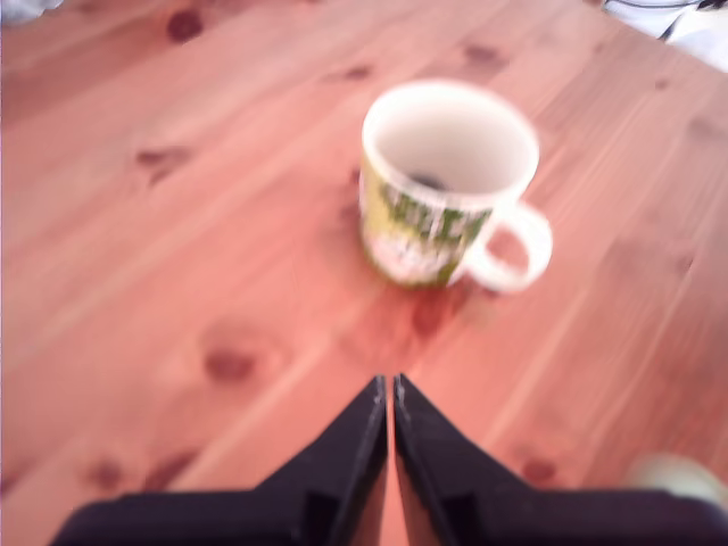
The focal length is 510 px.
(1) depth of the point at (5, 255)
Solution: 26.4 cm
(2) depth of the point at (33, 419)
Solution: 22.3 cm
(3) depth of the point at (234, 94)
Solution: 35.3 cm
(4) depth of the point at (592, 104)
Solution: 40.0 cm
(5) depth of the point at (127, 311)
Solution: 25.6 cm
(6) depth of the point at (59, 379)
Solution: 23.4 cm
